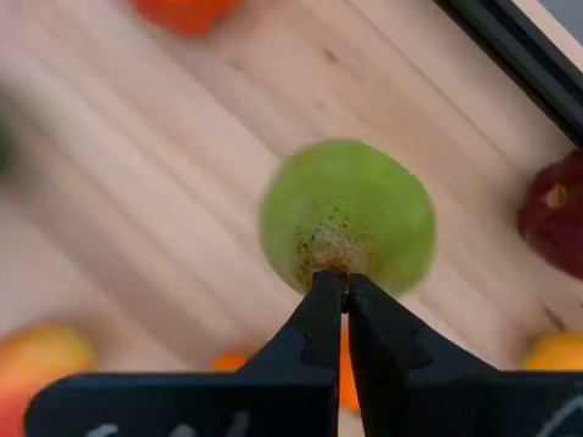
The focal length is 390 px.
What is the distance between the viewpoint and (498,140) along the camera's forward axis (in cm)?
24.0

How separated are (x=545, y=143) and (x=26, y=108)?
0.338 metres

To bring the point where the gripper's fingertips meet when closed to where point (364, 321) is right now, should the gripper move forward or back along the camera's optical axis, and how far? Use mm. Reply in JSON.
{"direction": "back", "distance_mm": 29}

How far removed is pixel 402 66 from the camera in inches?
9.54

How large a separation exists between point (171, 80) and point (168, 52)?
1.8 centimetres

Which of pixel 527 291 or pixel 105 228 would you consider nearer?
pixel 527 291

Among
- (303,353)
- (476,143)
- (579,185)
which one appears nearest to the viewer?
(303,353)

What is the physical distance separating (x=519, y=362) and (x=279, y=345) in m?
0.251

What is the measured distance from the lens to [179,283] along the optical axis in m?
0.269

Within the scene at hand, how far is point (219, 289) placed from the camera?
0.267 meters

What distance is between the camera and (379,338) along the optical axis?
70 mm

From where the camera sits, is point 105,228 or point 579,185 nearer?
point 579,185

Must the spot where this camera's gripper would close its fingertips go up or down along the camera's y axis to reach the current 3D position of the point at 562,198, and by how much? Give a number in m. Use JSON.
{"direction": "up", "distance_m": 0.030}

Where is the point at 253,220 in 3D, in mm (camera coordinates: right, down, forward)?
(-25, 1, 260)

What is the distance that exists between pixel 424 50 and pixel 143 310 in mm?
250

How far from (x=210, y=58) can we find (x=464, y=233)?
197 mm

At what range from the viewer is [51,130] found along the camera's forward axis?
10.57 inches

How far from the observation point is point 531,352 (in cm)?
24.0

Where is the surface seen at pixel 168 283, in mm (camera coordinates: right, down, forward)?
(-83, 44, 270)

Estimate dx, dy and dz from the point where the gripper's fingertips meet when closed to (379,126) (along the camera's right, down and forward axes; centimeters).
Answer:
(4.0, -7.7, 13.9)

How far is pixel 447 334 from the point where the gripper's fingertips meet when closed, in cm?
18.0

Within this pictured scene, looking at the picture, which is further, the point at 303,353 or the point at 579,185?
the point at 579,185

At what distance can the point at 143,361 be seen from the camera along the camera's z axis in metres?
0.277

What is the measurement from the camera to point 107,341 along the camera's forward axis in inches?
10.97

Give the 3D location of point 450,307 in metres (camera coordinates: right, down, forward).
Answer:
(0.104, 0.059, 0.252)

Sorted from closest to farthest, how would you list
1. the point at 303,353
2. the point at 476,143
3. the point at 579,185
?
the point at 303,353
the point at 579,185
the point at 476,143

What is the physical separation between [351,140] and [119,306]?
19.3 cm
